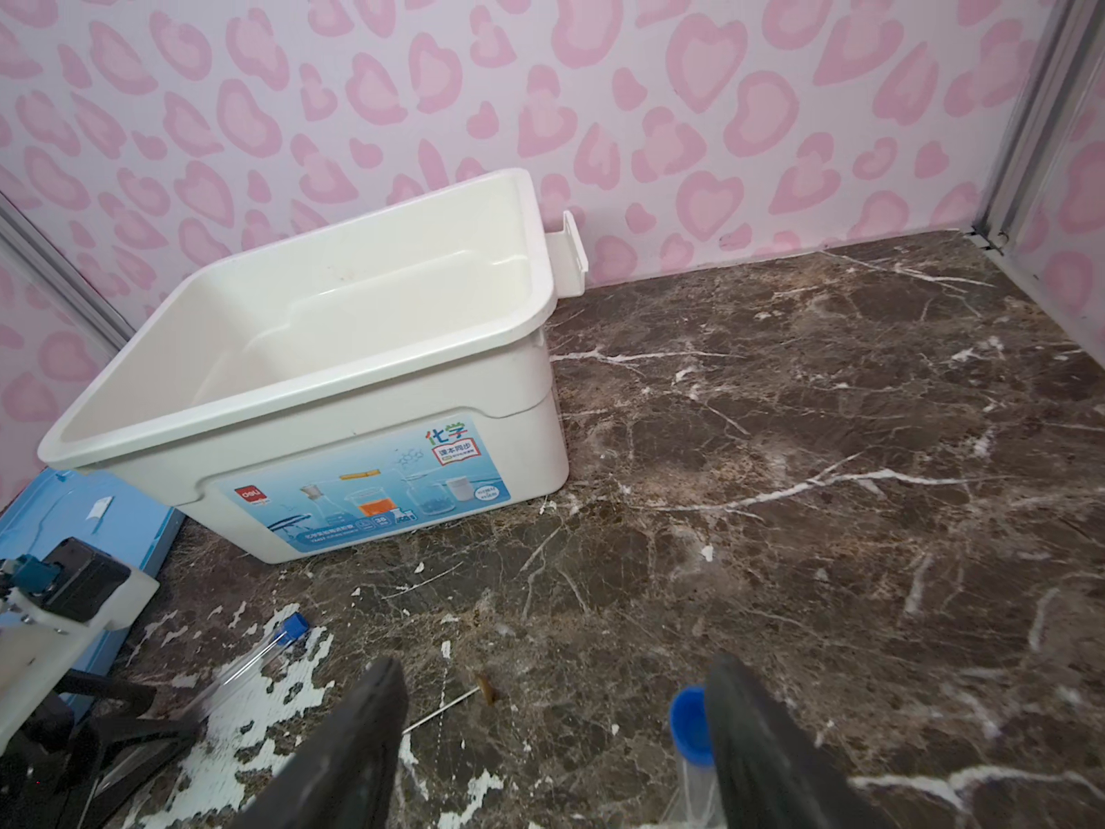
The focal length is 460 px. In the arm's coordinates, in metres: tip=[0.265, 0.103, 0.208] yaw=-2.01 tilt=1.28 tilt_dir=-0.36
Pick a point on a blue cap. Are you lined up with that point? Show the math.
Blue cap: pixel (690, 735)
Going straight down, the gripper lands at: (648, 823)
Error right in the picture ≈ 0.027 m
Error up in the picture ≈ -0.001 m
Picture right, in the arm's axes = (cos(yaw), sin(yaw)) = (cos(-2.01), sin(-2.01)) = (-0.425, -0.905)
Picture up, in the arm's axes = (-sin(yaw), cos(yaw)) = (0.905, -0.425)
Move = error right × picture right + error up × picture up = 0.027 × (-0.425, -0.905) + (-0.001) × (0.905, -0.425) = (-0.012, -0.024) m
Target = tip + move = (0.265, 0.103) + (-0.012, -0.024) = (0.253, 0.079) m
Length of the move = √((-0.012)² + (-0.024)²) = 0.027 m
Lined up (within 0.02 m)? 0.027 ≥ 0.02, so no
